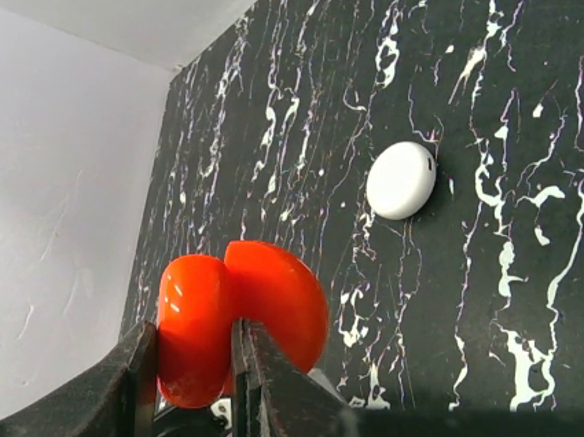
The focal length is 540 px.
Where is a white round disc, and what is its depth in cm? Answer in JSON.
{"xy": [400, 182], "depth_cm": 33.3}
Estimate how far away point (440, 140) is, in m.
0.333
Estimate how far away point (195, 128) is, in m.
0.757
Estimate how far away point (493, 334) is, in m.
0.271
